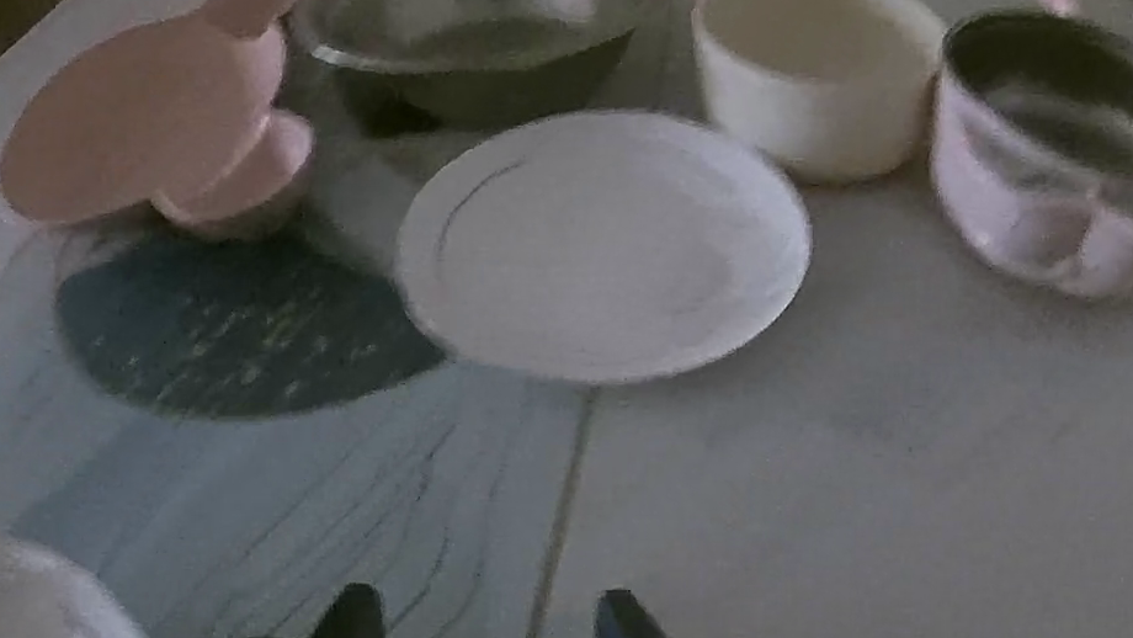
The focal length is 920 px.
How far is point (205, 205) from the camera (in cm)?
38.9
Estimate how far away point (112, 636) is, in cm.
23.8
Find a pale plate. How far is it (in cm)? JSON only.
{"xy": [594, 246], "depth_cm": 35.5}
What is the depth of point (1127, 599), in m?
0.232
